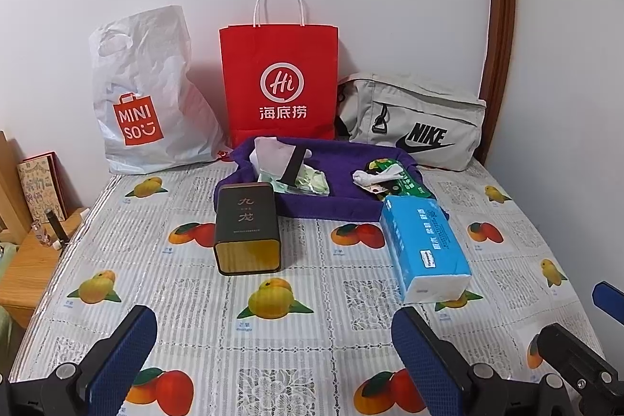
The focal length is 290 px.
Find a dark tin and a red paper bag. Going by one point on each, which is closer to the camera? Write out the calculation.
Dark tin: at (248, 229), depth ≈ 35.5 cm
Red paper bag: at (279, 81), depth ≈ 53.2 cm
Depths: 35.5 < 53.2
Closer to the camera: dark tin
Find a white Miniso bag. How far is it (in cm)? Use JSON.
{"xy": [145, 95], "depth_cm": 44.2}
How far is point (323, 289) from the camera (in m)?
0.364
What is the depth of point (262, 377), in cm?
27.6
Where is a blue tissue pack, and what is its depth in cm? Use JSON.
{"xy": [423, 250], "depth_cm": 32.8}
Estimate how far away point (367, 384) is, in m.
0.264
